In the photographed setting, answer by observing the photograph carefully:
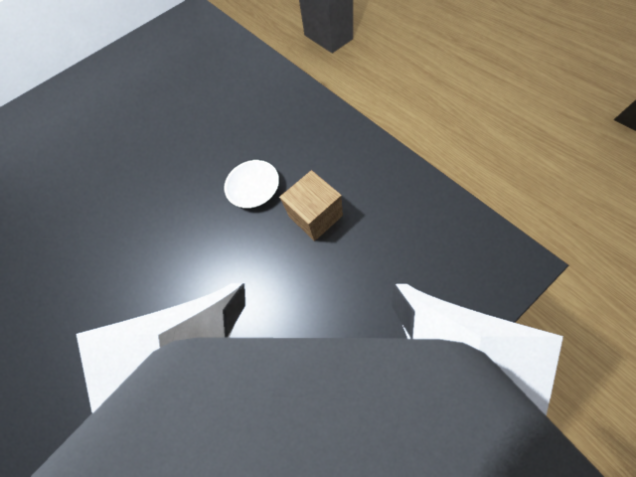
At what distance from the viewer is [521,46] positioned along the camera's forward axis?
175.0 cm

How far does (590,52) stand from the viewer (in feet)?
5.455

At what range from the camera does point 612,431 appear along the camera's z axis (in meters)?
0.978

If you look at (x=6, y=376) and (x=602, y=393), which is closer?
(x=6, y=376)

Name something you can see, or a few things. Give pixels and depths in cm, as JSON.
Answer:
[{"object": "cube", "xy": [313, 205], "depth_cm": 34.2}, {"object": "bowl", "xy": [251, 184], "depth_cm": 43.0}]

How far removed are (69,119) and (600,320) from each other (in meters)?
1.830

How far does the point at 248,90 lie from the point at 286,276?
0.373 metres

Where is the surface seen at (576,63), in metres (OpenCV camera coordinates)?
(1.548, -1.049, 1.643)

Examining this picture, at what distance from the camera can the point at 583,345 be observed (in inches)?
42.87

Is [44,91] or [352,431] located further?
[44,91]

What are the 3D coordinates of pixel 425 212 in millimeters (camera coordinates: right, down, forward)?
(149, -37, 381)

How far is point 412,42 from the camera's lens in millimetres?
1885

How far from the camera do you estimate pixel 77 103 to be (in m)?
0.566

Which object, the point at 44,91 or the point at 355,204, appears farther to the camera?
the point at 44,91

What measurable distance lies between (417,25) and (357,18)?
450 mm

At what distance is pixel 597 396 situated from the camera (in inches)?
40.25

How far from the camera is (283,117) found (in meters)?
0.482

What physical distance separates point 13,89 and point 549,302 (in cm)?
182.7
